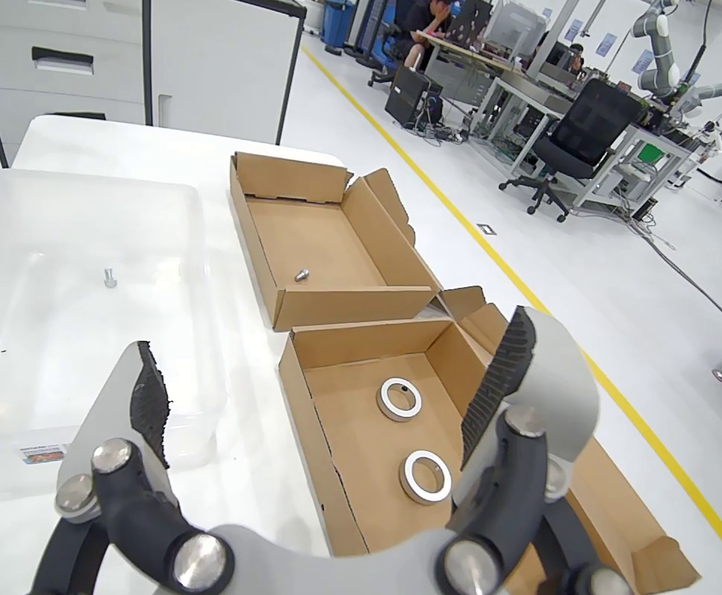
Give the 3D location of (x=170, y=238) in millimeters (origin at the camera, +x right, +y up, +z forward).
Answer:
(-251, 77, 456)

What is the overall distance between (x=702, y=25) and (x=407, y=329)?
5.093m

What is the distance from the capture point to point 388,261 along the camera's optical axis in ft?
1.903

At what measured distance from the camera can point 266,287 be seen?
0.429 metres

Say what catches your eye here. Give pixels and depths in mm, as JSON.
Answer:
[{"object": "single bolt", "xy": [109, 277], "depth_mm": 383}, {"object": "washers", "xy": [401, 397], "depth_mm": 412}]

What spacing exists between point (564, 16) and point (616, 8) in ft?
2.179

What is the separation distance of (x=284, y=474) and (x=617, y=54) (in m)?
5.442

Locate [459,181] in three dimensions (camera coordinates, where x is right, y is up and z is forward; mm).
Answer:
(802, 978, 3133)

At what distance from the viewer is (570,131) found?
10.362 ft

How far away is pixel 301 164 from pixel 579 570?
0.650 meters

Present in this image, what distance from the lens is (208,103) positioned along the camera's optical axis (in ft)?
3.236

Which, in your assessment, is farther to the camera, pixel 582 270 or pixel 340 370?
pixel 582 270

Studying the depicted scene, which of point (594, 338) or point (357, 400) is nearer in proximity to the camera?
point (357, 400)

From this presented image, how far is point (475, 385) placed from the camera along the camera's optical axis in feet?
1.375

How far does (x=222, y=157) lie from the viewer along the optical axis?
26.81 inches

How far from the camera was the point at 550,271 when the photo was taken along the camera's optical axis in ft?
8.276

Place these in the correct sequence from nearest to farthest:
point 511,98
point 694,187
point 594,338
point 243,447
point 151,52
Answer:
point 243,447
point 151,52
point 594,338
point 511,98
point 694,187

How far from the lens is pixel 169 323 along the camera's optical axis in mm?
381
